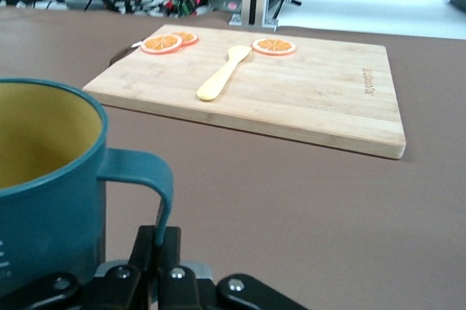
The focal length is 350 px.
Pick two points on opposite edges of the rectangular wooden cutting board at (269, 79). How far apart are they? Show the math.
True size ≈ 32.1 cm
Edges: (131, 54), (397, 104)
Apparent size = √((397 − 131)² + (104 − 54)²) = 271 px
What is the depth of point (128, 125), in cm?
36.7
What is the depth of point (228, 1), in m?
0.70
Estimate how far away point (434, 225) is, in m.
0.25
